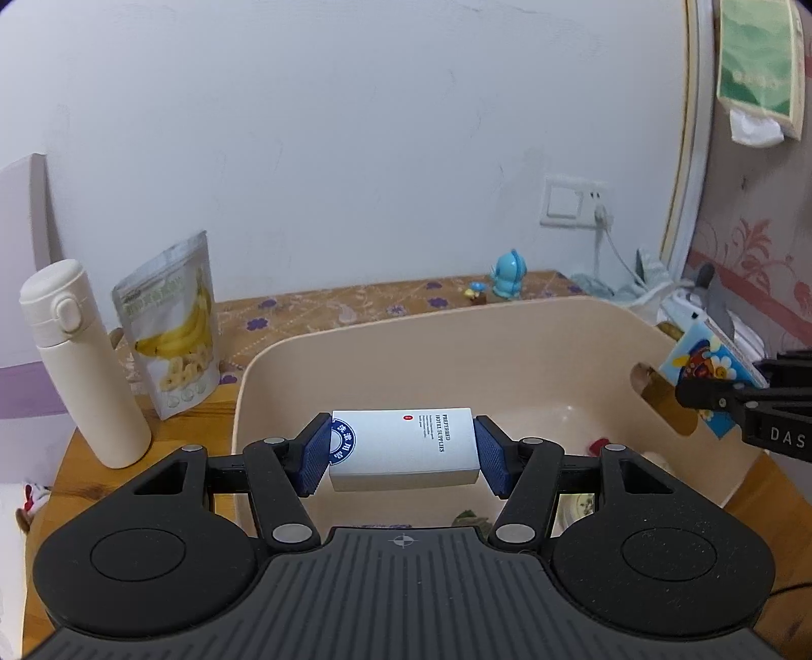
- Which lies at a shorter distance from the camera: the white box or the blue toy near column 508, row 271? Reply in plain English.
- The white box and the blue toy near column 508, row 271 differ in depth, and the closer of them is the white box.
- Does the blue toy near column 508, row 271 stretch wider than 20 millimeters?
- Yes.
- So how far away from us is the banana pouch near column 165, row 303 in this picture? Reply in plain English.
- The banana pouch near column 165, row 303 has a depth from the camera of 284 millimeters.
